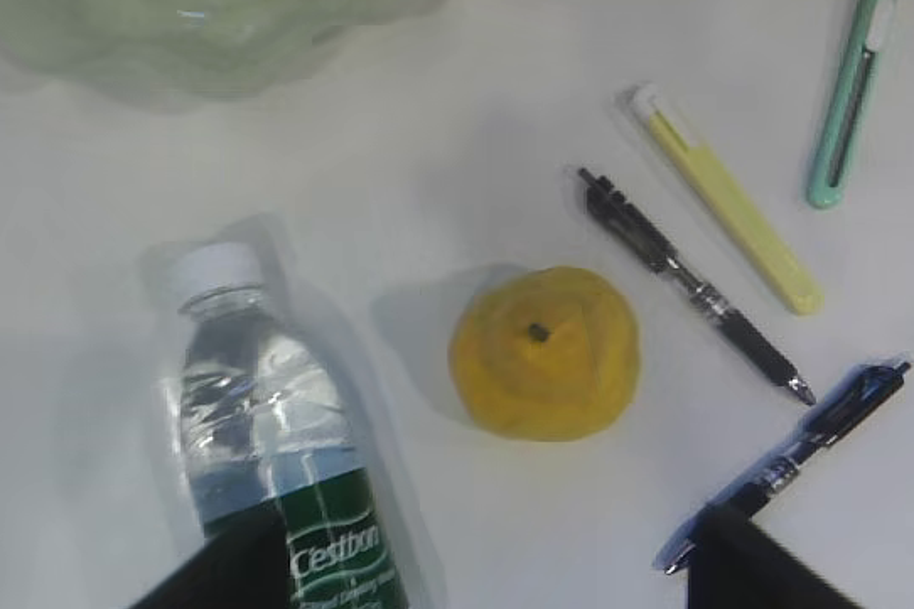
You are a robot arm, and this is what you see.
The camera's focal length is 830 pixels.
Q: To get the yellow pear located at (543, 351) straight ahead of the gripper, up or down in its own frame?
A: Down
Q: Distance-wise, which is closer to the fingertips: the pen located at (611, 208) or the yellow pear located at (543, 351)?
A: The yellow pear
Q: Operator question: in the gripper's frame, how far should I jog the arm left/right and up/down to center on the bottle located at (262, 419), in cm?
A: Left by 7.6 cm, down by 5.1 cm
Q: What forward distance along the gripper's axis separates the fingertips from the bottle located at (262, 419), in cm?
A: 15.4 cm
